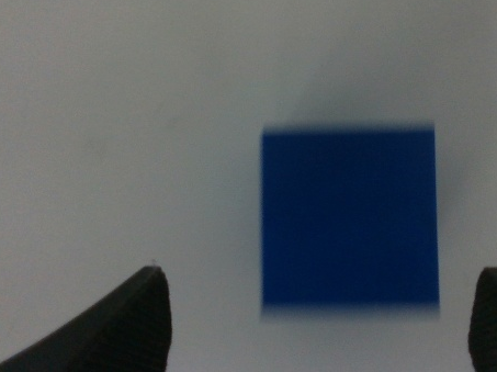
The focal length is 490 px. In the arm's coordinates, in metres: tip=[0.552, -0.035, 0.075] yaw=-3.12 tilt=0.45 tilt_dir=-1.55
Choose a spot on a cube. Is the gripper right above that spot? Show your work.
Cube: pixel (350, 218)
Where the gripper would land: (313, 300)
Gap right in the picture ≈ 0.010 m
Gap up in the picture ≈ 0.023 m
Picture right, in the arm's axes = (cos(yaw), sin(yaw)) = (cos(-3.12), sin(-3.12)) = (-1.000, -0.022)
Picture up, in the arm's axes = (-sin(yaw), cos(yaw)) = (0.022, -1.000)
Move = gap right × picture right + gap up × picture up = 0.010 × (-1.000, -0.022) + 0.023 × (0.022, -1.000) = (-0.009, -0.023) m
Target = tip + move = (0.552, -0.035) + (-0.009, -0.023) = (0.543, -0.058) m
Length of the move = √((-0.009)² + (-0.023)²) = 0.025 m
Lined up (within 0.02 m)? 0.025 ≥ 0.02, so no
